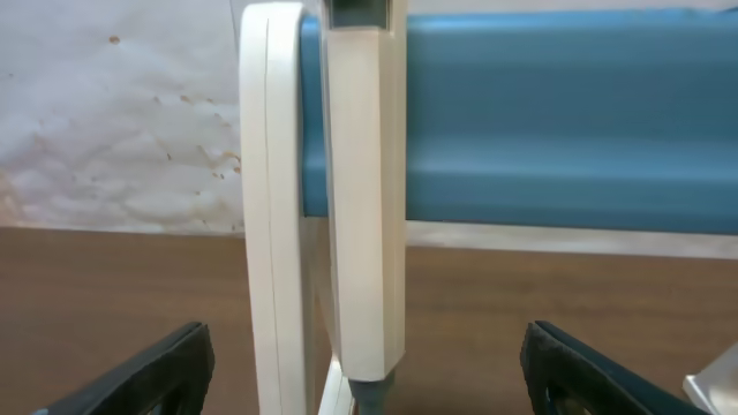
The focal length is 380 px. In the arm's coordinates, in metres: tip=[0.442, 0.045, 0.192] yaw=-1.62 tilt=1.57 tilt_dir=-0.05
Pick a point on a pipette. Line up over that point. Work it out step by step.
Pipette: at (362, 197)
Spot straight below the gripper: (370, 391)
Gap right in the image: about -0.001 m
Gap up in the image: about 0.024 m
Image right, in the arm's axes = (cos(yaw), sin(yaw)) = (cos(-1.62), sin(-1.62)) = (-0.049, -0.999)
Image up, in the arm's axes = (-sin(yaw), cos(yaw)) = (0.999, -0.049)
Move = gap right * image right + gap up * image up = -0.001 * (-0.049, -0.999) + 0.024 * (0.999, -0.049) = (0.024, 0.000) m
New position = tip + move = (0.442, 0.045) + (0.024, 0.000) = (0.466, 0.045) m
Length of the move = sqrt(0.024^2 + 0.000^2) = 0.024 m
Lined up before the move (within 0.02 m)? 0.024 >= 0.02, so no
